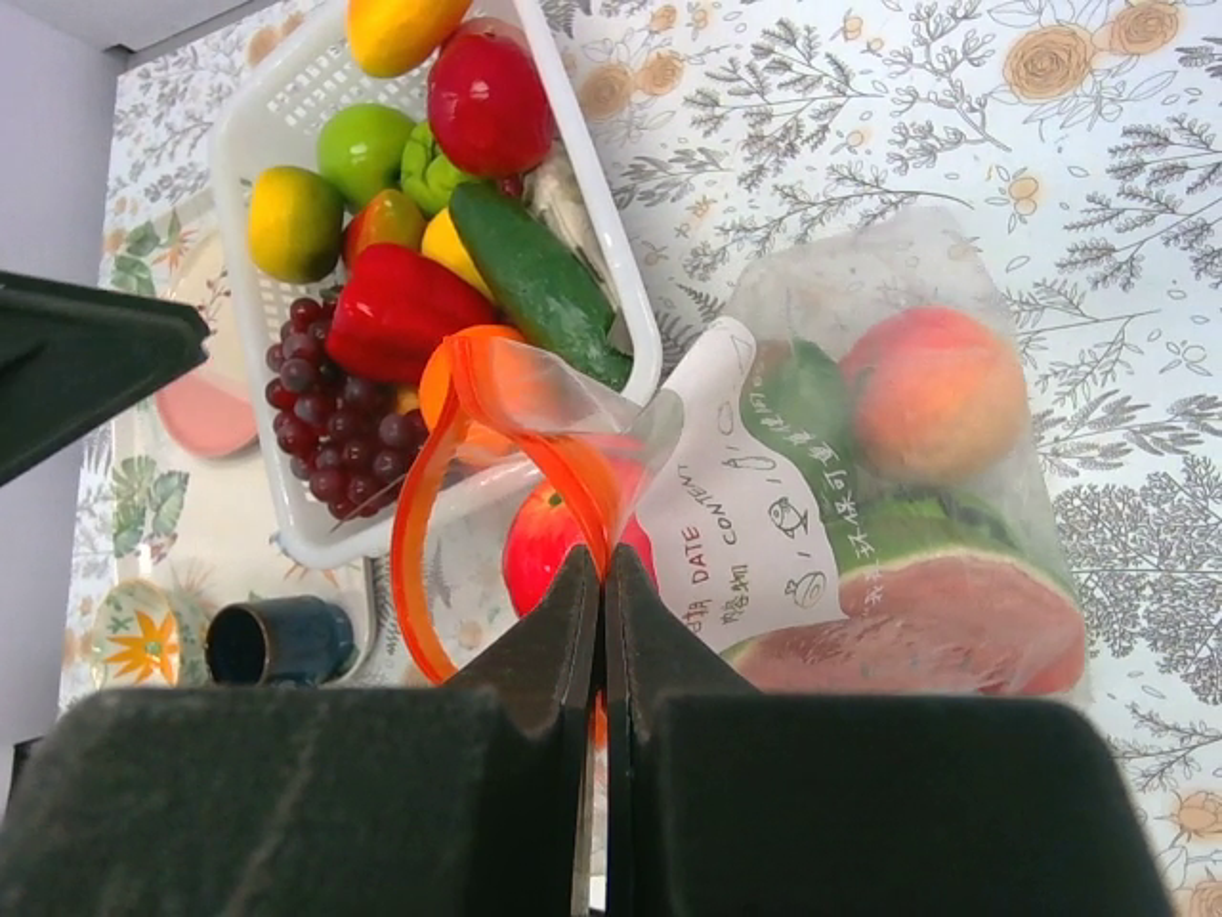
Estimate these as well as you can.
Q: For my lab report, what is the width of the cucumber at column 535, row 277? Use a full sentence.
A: To fit around the cucumber at column 535, row 277, the fingers should spread 46 millimetres.
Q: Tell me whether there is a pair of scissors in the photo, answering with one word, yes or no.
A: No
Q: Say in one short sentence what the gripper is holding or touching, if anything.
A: The gripper is holding the orange edge of a clear plastic bag.
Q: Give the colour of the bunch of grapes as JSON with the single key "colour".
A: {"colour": "dark red"}
